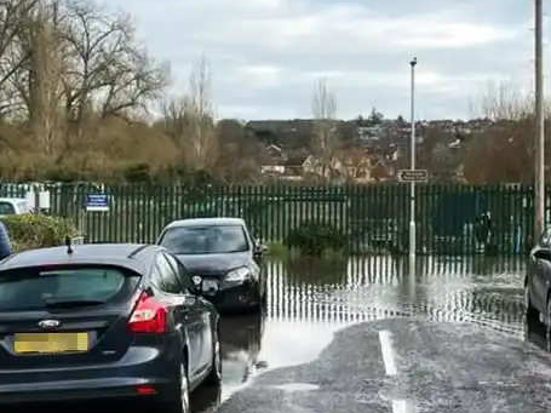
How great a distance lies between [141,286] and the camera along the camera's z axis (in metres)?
8.62

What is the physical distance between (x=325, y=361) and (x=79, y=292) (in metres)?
4.87

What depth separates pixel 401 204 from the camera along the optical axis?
3292 cm

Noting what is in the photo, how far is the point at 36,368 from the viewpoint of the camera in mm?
8178

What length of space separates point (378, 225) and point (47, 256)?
79.3 ft

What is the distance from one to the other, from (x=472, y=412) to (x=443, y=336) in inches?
215

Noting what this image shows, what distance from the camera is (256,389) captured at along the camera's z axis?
10932mm

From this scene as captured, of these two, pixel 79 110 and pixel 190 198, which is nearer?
pixel 190 198

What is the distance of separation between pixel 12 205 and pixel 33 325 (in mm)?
25058

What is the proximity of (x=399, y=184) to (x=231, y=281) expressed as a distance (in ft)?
56.2

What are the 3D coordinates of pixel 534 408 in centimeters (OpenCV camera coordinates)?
(224, 175, 1000)

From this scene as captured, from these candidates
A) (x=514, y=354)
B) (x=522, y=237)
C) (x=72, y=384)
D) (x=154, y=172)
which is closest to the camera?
(x=72, y=384)

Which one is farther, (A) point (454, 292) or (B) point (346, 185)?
(B) point (346, 185)

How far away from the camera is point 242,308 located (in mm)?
17233

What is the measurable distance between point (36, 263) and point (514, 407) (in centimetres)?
431

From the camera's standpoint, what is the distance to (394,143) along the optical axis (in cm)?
6977

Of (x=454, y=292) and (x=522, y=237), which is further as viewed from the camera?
(x=522, y=237)

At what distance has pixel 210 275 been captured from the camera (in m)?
16.9

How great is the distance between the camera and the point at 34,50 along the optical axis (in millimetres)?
57872

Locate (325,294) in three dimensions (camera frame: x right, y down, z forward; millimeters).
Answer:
(922, 1644, 21446)

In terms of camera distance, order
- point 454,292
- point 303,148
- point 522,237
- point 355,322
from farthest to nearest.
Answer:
1. point 303,148
2. point 522,237
3. point 454,292
4. point 355,322

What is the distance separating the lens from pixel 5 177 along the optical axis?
51.1 meters

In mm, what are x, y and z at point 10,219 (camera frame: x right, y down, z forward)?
(-4820, 241, 20857)
